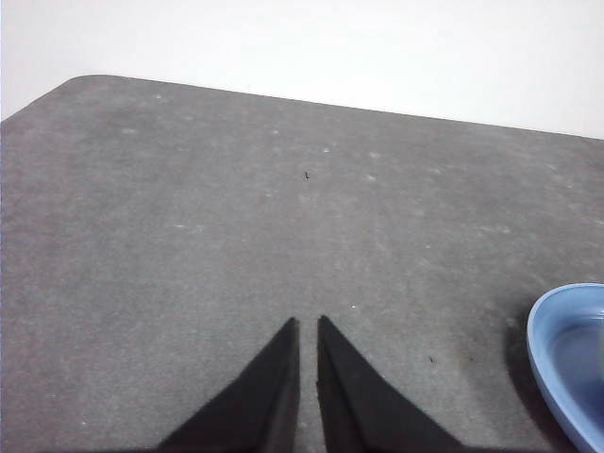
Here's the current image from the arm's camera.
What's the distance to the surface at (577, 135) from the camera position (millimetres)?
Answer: 783 millimetres
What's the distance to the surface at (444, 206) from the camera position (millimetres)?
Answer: 467 millimetres
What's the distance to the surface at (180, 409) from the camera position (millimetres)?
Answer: 228 millimetres
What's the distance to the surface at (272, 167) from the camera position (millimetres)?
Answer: 486 millimetres
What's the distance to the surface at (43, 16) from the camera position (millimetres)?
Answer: 617 millimetres
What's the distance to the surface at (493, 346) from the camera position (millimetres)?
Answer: 299 millimetres
